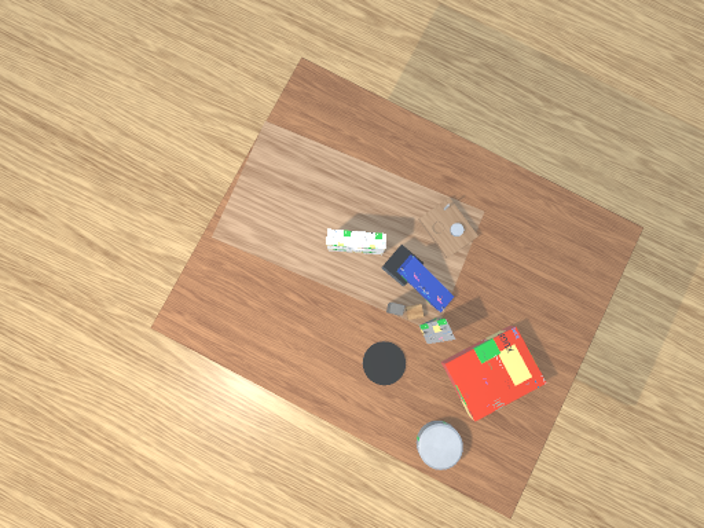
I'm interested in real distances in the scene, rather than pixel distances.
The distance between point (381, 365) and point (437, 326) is 14.2 cm.
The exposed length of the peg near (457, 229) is 0.7 cm.
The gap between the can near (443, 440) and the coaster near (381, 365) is 9.9 cm.
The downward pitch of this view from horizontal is 84 deg.
